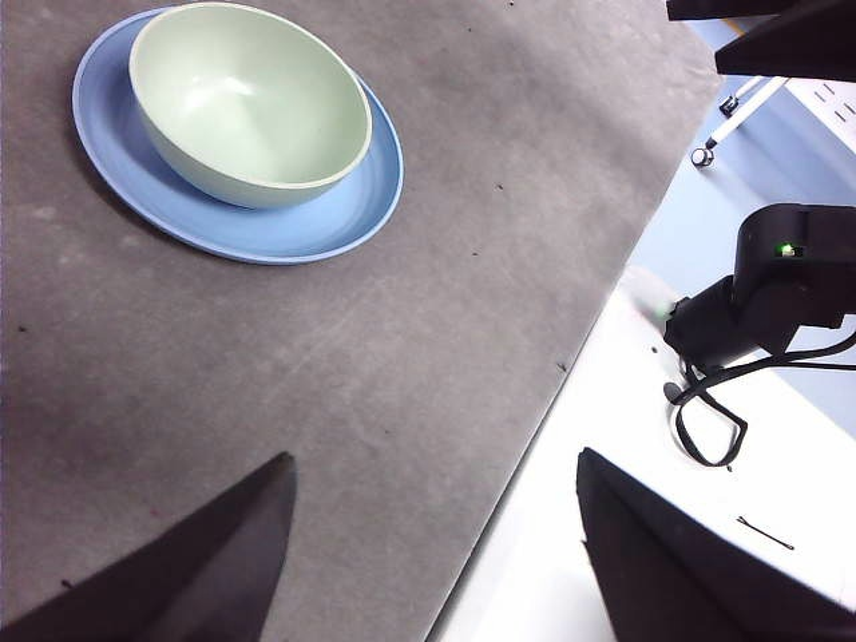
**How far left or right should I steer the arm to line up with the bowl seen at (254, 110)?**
12.7 cm to the left

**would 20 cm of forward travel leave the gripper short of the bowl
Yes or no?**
Yes

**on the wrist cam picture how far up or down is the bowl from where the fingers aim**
6.1 cm up

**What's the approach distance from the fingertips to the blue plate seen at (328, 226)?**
29.3 cm

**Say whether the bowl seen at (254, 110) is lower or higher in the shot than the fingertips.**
Higher

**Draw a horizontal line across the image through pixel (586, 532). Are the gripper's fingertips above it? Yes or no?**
Yes

